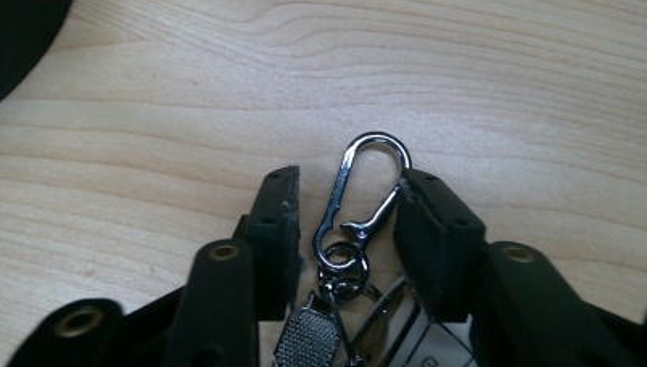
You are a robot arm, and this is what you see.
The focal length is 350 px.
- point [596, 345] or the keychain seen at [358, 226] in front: Point [596, 345].
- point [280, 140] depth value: 11.4 cm.
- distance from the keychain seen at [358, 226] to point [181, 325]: 6.5 cm.
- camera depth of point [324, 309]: 9.1 cm.
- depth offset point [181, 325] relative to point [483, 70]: -6.6 cm.
